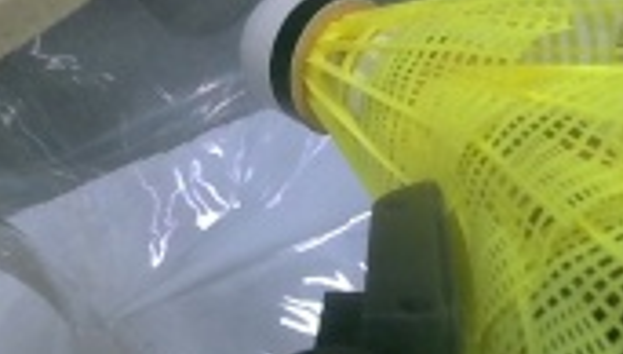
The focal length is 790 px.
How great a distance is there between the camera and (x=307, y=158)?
0.332 metres

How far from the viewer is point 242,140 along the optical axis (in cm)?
34.3

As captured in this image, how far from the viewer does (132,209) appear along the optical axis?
329mm

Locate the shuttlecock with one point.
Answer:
[592,184]

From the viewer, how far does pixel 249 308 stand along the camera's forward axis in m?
0.293

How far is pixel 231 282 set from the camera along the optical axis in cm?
30.1

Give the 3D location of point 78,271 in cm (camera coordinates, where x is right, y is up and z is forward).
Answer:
(-8.7, -3.7, 31.4)

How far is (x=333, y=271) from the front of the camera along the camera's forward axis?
29.7 centimetres

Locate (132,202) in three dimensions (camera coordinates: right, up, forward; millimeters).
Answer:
(-71, -11, 331)

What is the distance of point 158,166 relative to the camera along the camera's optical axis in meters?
0.342

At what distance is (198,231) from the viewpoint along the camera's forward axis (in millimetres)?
318
